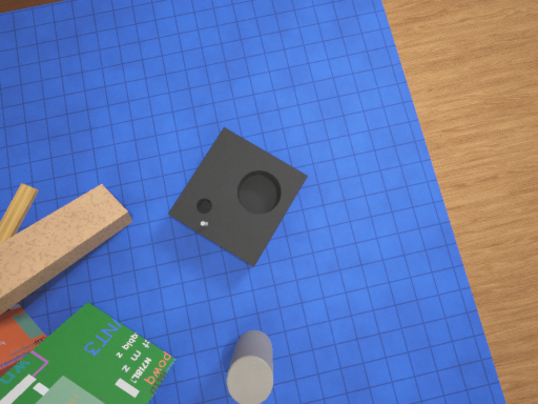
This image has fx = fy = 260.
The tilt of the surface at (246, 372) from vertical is 90°.
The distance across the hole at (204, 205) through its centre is 0.018 metres.
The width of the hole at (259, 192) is 0.051 metres.
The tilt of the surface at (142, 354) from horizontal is 49°.
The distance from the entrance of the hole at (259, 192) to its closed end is 0.022 metres.
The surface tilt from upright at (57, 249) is 66°.
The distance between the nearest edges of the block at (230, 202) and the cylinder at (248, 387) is 0.077 metres.
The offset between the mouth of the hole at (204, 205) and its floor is 0.016 metres.
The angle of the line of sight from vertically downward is 7°.
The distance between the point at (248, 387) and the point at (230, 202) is 0.182 metres.
